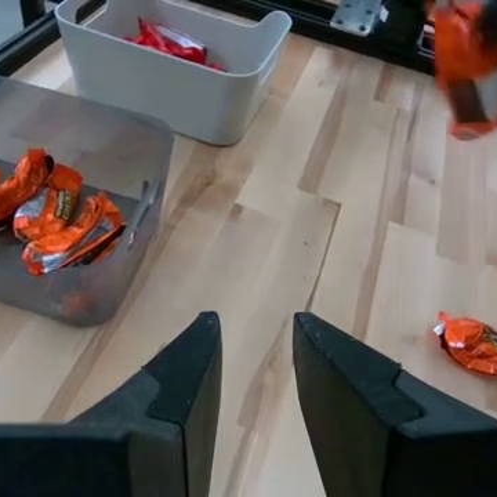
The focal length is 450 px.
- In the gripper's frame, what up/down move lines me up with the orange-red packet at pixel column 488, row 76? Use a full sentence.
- The up/down move of the end effector in its own frame that lines it up with the orange-red packet at pixel column 488, row 76 is 2.4 inches up.
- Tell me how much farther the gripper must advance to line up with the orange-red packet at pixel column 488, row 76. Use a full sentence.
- The axial distance from the jaws to the orange-red packet at pixel column 488, row 76 is 4.7 inches.
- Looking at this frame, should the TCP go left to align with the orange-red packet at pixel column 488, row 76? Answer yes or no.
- No
